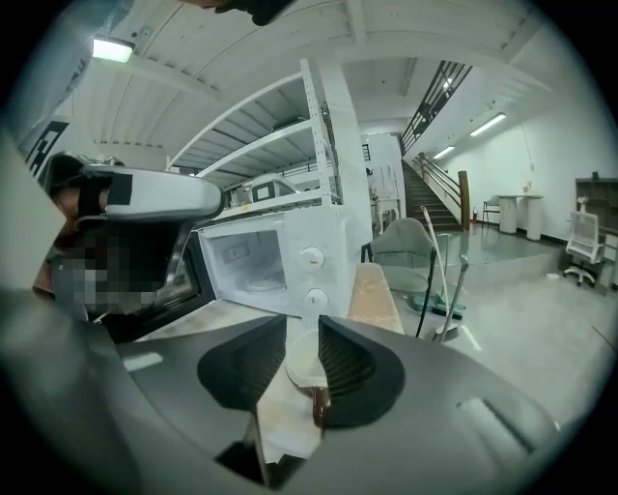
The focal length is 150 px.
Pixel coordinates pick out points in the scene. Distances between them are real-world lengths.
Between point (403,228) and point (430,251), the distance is 292mm.
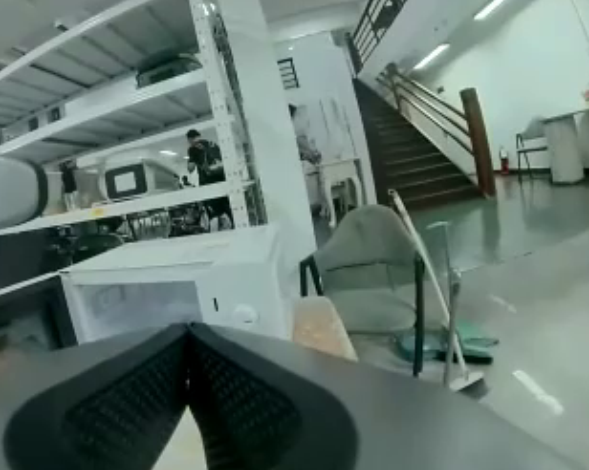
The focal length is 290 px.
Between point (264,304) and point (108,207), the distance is 881mm.
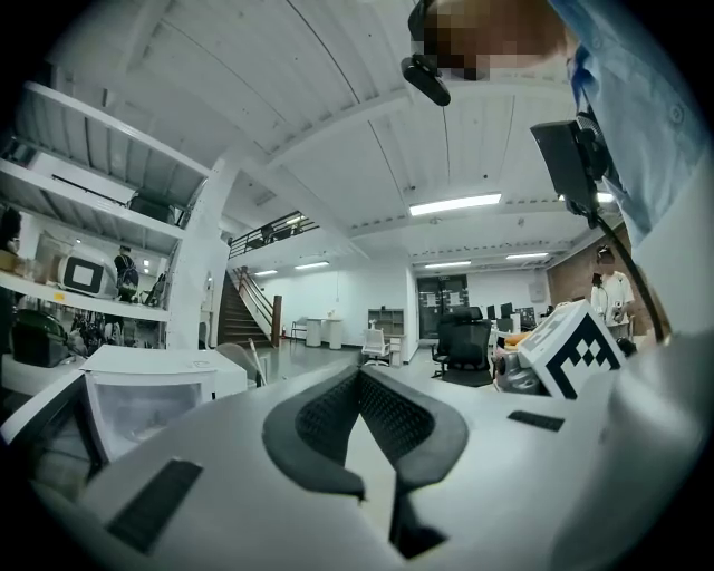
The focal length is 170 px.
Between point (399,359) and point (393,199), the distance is 3114mm.
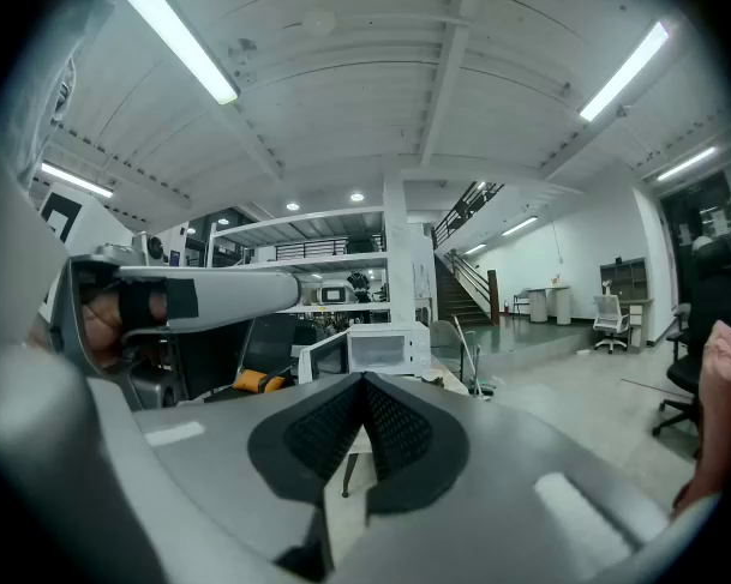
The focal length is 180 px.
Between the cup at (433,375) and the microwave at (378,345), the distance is 480mm.
